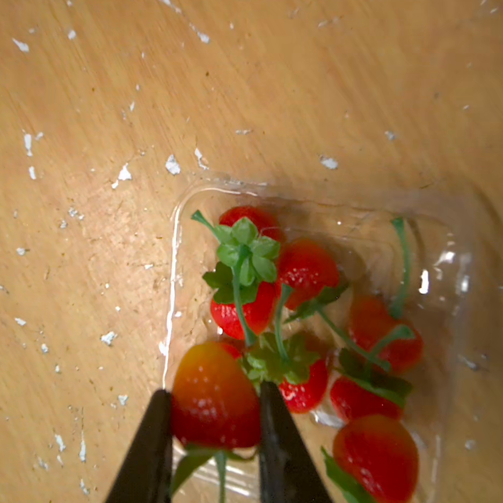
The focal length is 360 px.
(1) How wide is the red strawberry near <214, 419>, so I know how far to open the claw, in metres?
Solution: 0.020 metres.
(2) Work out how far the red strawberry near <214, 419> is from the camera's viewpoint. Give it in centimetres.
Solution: 8.1 centimetres.
